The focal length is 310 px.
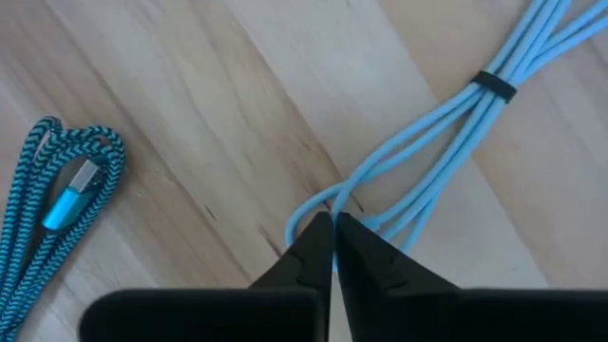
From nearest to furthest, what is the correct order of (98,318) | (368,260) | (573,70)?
(98,318), (368,260), (573,70)

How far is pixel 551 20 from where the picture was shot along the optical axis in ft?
0.312

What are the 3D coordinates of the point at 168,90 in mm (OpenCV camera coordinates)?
(-47, -29, 107)

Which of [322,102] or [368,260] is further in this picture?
[322,102]

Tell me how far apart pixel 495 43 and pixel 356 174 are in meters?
0.060

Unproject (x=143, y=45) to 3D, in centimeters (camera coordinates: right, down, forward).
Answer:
(-5.5, -4.4, 10.5)

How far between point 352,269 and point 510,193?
2.53 inches

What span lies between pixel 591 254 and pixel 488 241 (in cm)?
3.4

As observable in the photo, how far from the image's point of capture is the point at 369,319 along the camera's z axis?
0.229 feet

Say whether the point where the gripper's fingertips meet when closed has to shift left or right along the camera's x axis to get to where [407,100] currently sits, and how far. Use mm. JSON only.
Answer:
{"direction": "right", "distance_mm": 23}

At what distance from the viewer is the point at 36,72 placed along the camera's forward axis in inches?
4.26

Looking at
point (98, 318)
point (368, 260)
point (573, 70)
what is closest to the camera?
point (98, 318)

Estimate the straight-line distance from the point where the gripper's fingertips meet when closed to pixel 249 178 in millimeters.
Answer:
35

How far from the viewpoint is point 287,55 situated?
0.337 ft

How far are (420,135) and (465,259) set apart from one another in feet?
0.154

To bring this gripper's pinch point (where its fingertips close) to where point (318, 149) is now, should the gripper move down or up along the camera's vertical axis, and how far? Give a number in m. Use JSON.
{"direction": "up", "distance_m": 0.027}

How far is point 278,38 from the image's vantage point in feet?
0.335

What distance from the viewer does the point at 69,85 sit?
10.8cm

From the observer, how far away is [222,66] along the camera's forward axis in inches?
4.11

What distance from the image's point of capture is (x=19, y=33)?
4.19 inches

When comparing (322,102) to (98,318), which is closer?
(98,318)

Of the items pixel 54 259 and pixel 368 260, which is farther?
pixel 54 259

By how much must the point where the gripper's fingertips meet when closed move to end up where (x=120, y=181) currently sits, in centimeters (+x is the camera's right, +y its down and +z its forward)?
(-7.8, -1.6, 0.3)

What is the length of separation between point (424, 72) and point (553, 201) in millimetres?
62

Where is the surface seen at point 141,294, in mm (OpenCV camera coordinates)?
(-19, 14, 36)

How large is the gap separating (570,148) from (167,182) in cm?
13.7

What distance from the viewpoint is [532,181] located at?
10.4 cm
